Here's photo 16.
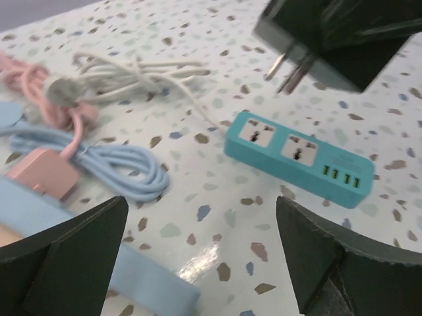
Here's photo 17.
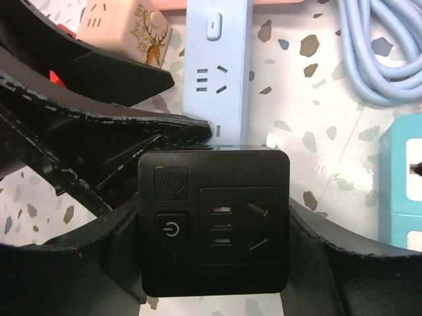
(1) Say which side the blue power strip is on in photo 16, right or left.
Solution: right
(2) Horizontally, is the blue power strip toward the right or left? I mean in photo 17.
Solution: right
